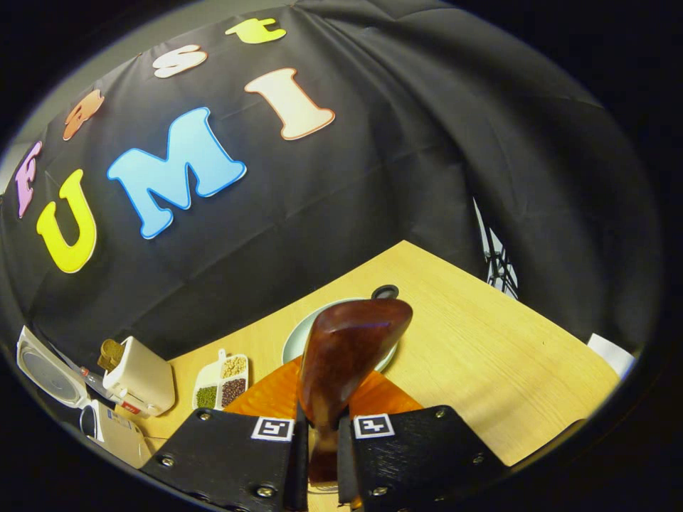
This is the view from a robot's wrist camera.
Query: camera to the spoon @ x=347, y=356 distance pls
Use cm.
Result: approximately 6.2 cm
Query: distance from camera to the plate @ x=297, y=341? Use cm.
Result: approximately 37.8 cm
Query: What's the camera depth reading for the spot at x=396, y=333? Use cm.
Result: approximately 6.5 cm
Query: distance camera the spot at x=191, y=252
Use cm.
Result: approximately 51.3 cm
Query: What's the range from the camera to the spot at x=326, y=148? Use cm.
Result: approximately 54.2 cm
